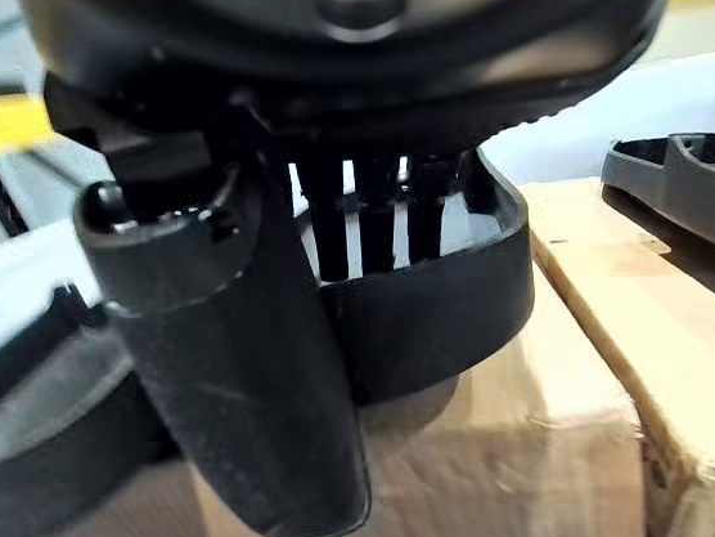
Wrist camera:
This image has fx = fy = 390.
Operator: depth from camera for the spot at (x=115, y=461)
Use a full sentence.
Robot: The depth of the spot at (x=115, y=461) is 92 millimeters.
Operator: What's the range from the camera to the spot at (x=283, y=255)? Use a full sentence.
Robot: Along the camera's viewing axis, the spot at (x=283, y=255) is 60 millimeters out.
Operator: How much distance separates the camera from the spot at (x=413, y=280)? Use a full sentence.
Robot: The estimated depth of the spot at (x=413, y=280) from the camera is 79 millimeters.
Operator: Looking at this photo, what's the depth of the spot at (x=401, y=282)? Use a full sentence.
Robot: Along the camera's viewing axis, the spot at (x=401, y=282) is 79 millimeters out.
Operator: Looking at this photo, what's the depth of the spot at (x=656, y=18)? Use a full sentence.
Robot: Seen from the camera, the spot at (x=656, y=18) lies at a depth of 54 millimeters.
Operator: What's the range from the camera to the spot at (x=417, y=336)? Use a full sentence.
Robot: The range from the camera to the spot at (x=417, y=336) is 83 millimeters.
